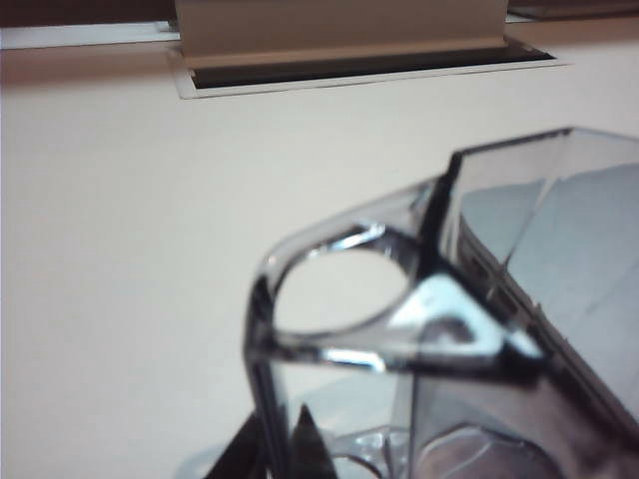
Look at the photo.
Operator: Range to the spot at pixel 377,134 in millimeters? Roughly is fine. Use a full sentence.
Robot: Relative to the camera, the spot at pixel 377,134 sits at a depth of 326 mm.
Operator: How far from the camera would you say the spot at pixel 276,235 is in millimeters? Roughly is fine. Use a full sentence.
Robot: From where the picture was taken, the spot at pixel 276,235 is about 229 mm away.
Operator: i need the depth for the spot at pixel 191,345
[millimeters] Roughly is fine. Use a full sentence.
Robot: In camera coordinates, the spot at pixel 191,345 has a depth of 174 mm.
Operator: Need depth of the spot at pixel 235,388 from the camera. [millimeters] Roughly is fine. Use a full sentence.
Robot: Looking through the camera, the spot at pixel 235,388 is about 161 mm away.
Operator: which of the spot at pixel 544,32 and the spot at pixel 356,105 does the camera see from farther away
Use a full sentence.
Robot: In this photo, of the spot at pixel 544,32 and the spot at pixel 356,105, the more distant one is the spot at pixel 544,32.
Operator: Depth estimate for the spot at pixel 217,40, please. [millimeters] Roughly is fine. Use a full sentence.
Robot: The picture puts the spot at pixel 217,40 at a depth of 432 mm.
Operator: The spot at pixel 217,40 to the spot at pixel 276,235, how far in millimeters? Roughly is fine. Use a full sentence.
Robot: A straight line from the spot at pixel 217,40 to the spot at pixel 276,235 would be 288 mm long.
